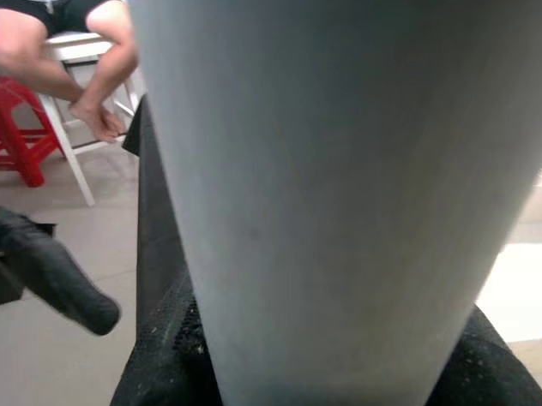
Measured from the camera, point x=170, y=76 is 4.4 cm away.
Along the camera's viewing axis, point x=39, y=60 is 93.0 cm out.
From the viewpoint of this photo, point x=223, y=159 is 4.7 cm away.
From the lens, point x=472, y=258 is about 5.2 cm away.
